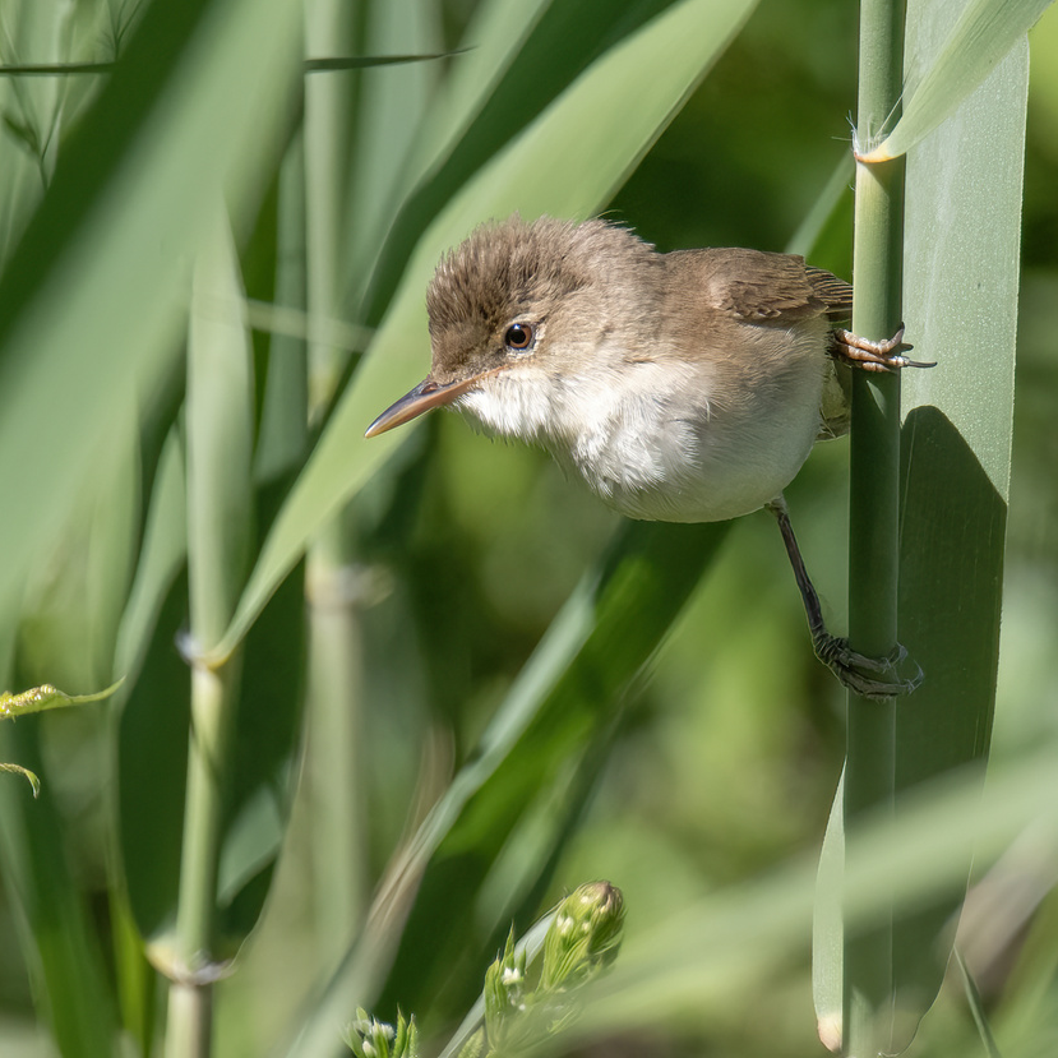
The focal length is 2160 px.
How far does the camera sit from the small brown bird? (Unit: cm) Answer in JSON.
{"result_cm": 22.3}
